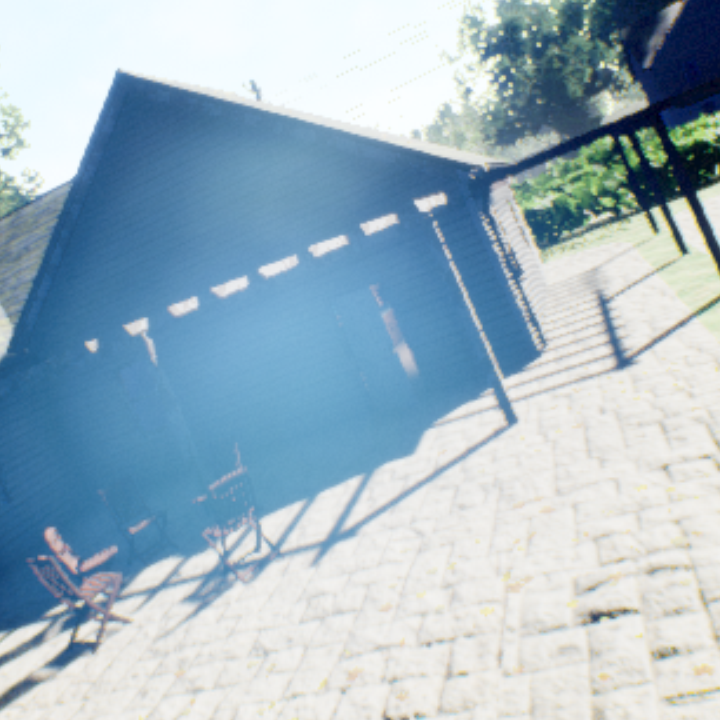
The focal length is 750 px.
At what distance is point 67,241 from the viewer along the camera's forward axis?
14.6m

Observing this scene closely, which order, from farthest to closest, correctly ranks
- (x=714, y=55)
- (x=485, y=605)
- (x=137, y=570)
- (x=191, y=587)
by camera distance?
1. (x=714, y=55)
2. (x=137, y=570)
3. (x=191, y=587)
4. (x=485, y=605)

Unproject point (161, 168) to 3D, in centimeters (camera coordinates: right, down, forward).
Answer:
(-396, -381, 1418)

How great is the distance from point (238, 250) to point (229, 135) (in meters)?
2.22

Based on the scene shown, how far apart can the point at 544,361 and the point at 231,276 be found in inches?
232

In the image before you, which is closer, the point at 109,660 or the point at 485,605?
the point at 485,605

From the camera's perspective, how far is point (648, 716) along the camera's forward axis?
4.68 meters

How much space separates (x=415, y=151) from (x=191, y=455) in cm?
614

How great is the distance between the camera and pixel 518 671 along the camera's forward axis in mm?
5463

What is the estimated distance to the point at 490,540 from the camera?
7.48m

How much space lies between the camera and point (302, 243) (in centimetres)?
1389

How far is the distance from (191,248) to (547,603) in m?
10.4

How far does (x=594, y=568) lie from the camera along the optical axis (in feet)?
20.7

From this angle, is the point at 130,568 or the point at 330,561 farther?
the point at 130,568

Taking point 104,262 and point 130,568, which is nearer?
point 130,568

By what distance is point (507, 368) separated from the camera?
13.6m

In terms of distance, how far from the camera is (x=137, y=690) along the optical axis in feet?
24.0

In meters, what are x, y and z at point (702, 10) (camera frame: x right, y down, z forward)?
(26.76, -27.69, 58.59)

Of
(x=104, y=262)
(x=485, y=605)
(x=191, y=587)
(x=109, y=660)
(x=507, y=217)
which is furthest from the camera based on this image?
(x=507, y=217)

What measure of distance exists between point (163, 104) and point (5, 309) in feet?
23.4

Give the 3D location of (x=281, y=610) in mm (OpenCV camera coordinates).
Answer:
(-814, 2353, 7765)

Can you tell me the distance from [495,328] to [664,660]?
8.73 meters

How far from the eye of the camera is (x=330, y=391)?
571 inches
